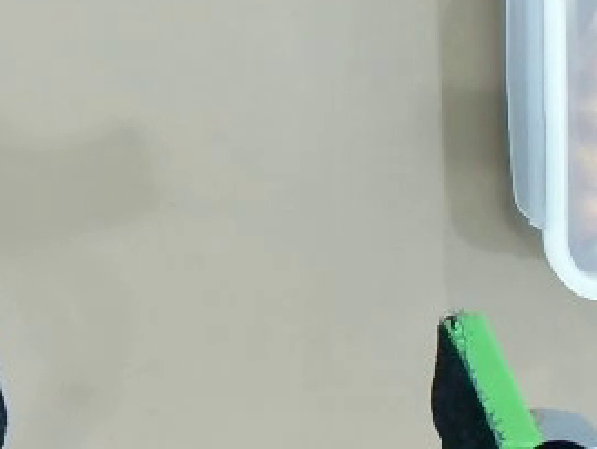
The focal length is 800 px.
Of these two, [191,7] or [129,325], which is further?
[129,325]

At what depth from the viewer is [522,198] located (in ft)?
1.171

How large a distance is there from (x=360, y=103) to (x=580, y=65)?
0.109 m

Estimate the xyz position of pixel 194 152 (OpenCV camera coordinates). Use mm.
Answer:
(-42, -29, 324)

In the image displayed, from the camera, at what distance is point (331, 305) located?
0.359 m

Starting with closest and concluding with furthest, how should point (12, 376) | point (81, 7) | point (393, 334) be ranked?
1. point (81, 7)
2. point (12, 376)
3. point (393, 334)

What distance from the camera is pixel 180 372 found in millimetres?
351

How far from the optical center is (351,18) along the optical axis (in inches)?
12.76

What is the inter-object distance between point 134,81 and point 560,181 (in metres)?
0.180

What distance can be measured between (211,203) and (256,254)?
3.0 centimetres

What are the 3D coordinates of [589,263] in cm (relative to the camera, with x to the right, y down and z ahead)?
(13.8, 2.1, 36.6)

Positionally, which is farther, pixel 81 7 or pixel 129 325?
pixel 129 325

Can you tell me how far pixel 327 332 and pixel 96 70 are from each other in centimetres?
15.4

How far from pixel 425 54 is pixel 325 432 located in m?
0.181

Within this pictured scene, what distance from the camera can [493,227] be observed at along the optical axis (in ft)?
1.209

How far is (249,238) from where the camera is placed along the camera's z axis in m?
0.341

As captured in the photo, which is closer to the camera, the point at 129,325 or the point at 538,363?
the point at 129,325

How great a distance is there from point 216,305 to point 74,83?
112mm

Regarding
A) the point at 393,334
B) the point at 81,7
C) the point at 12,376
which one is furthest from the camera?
the point at 393,334

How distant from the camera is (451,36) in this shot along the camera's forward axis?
337mm

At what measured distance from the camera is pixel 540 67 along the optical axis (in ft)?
1.032

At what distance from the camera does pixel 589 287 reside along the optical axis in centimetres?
34.7

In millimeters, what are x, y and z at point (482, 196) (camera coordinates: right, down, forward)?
(84, -12, 363)
